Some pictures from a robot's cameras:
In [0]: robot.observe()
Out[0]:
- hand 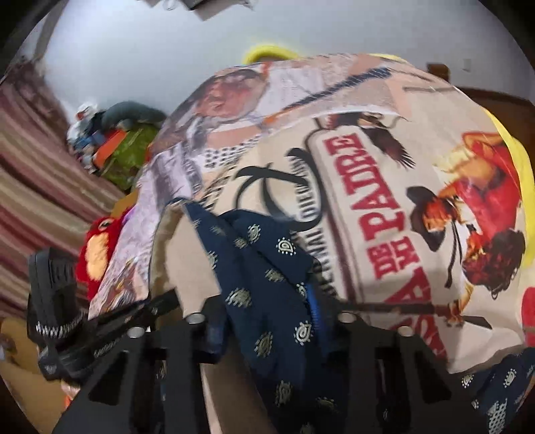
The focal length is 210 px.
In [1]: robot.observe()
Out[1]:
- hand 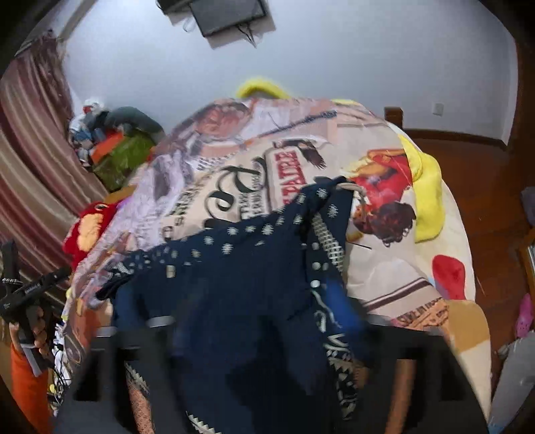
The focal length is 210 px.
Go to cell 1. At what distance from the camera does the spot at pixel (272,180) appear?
~303 millimetres

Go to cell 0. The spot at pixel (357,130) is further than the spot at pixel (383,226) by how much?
~55 millimetres

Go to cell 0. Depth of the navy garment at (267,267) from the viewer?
~113 millimetres

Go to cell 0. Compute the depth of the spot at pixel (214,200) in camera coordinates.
~224 millimetres

